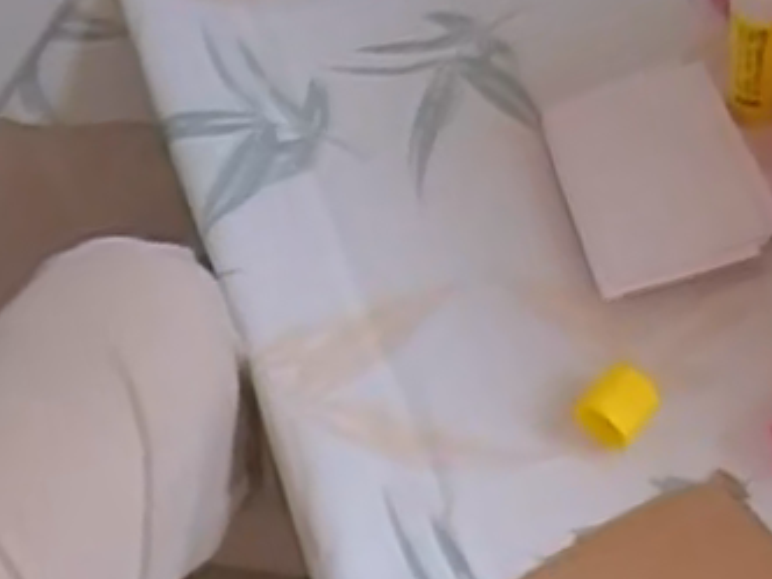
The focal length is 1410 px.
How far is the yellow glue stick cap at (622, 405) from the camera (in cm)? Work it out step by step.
Edges: (645, 372), (589, 436)
Real size ~ 3.8 cm
Size in the image = sqrt((645 - 589)**2 + (436 - 372)**2) = 85 px
Distance = focal length * real size / size in the image = 1410 * 3.8 / 85 = 63.0 cm
